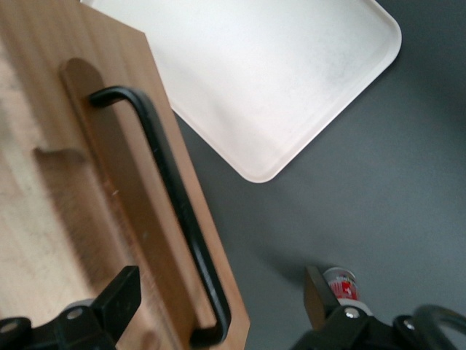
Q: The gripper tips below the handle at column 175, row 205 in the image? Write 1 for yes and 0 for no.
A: 1
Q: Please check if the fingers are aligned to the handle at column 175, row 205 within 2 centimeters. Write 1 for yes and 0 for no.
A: 0
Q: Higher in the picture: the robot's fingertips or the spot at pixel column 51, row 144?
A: the spot at pixel column 51, row 144
